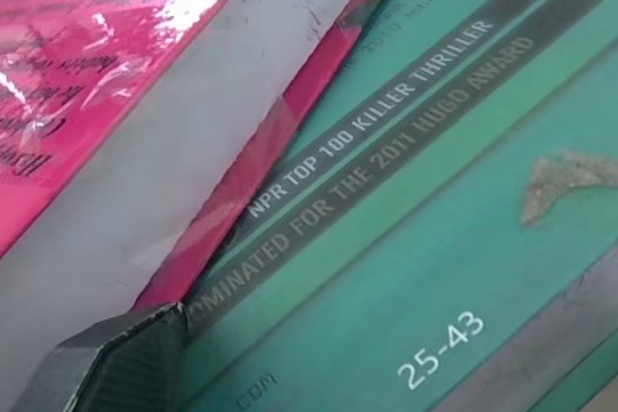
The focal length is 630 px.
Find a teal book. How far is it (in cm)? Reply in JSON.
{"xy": [398, 337], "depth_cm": 9.2}
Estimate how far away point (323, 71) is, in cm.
13.6
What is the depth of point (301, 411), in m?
0.092
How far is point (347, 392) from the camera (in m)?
0.090
